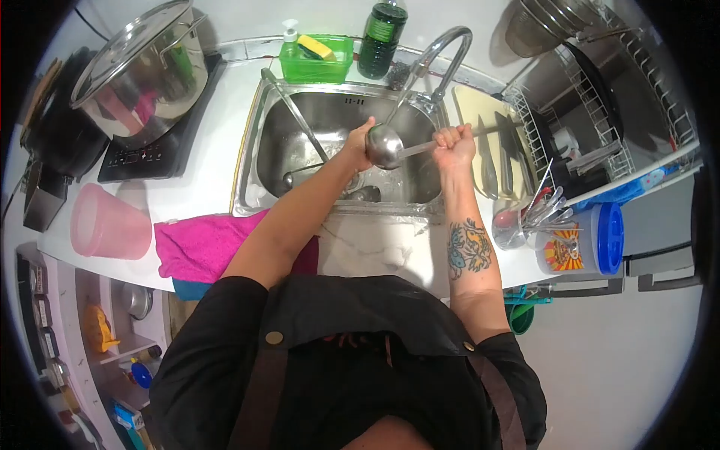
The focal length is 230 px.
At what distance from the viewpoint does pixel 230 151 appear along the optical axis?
395 millimetres

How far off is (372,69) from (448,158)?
31.3cm

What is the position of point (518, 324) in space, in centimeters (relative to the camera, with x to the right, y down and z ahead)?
(116.7, 71.6, 126.4)

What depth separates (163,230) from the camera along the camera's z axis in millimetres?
330

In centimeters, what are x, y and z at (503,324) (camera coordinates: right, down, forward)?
(19.9, 13.4, 24.9)

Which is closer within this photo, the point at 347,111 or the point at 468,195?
the point at 468,195

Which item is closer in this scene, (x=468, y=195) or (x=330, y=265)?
(x=468, y=195)

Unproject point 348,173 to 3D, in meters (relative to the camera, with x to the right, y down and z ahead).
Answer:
(-0.015, -0.090, 0.392)

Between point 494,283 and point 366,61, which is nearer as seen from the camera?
point 494,283

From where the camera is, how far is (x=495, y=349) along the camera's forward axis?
0.656 ft

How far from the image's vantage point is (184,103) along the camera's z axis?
315 millimetres

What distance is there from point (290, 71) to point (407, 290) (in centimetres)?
50.0

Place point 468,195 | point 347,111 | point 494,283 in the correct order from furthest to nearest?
point 347,111 → point 468,195 → point 494,283

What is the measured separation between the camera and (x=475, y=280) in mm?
298

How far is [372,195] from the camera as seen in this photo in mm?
580

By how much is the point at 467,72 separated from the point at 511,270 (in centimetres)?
55.0

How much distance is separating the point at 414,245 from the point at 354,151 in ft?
0.672

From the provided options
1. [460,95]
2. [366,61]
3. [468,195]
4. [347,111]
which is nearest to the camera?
[468,195]

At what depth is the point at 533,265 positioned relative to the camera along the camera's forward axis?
0.481 metres

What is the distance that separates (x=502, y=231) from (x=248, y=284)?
0.484m

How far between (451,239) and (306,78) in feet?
1.507

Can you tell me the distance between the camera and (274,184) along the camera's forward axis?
54.0 centimetres

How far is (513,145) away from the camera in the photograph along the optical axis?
52.7cm
